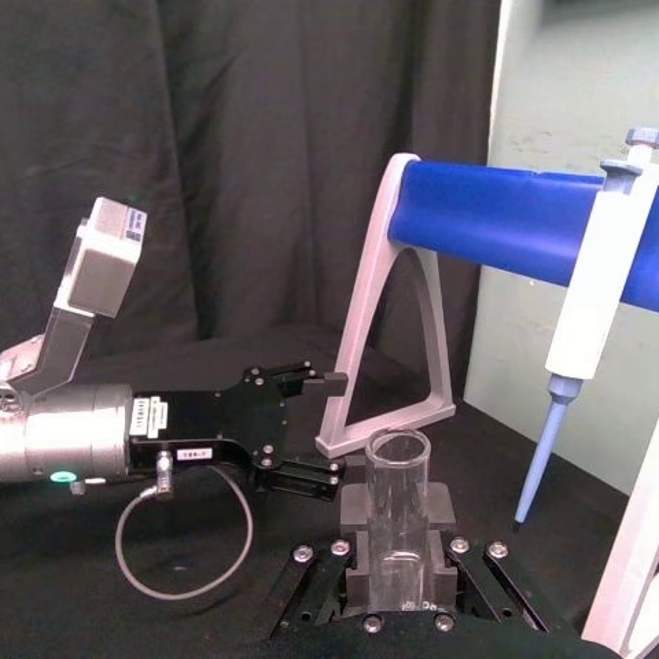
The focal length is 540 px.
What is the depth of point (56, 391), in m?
0.317
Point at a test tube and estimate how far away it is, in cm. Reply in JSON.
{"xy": [398, 453], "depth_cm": 14.3}
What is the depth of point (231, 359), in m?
0.744
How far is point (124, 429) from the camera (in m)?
0.321
